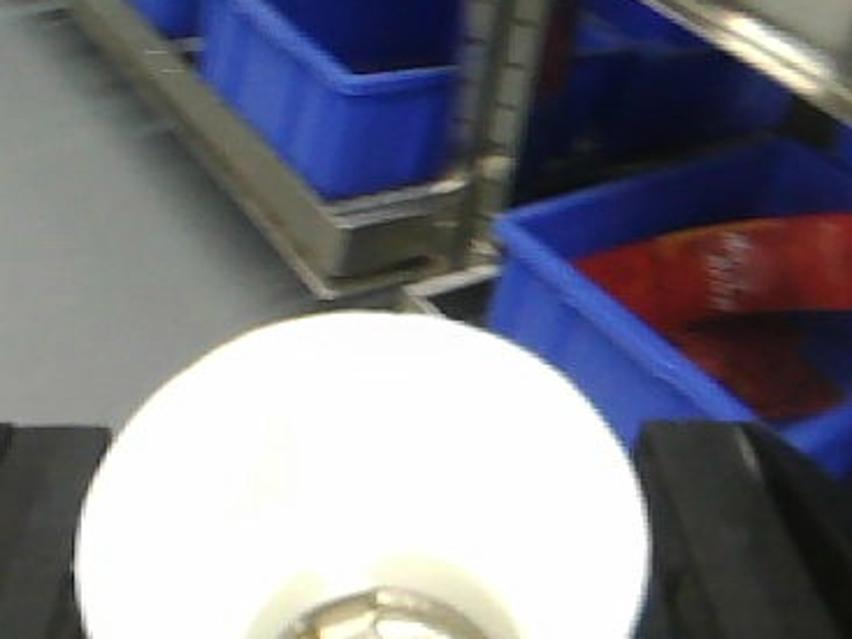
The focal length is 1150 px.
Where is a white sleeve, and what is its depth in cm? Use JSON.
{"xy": [360, 496], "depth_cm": 10.8}
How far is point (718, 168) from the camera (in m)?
1.355
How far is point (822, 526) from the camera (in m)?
0.099
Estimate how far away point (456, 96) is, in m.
1.324
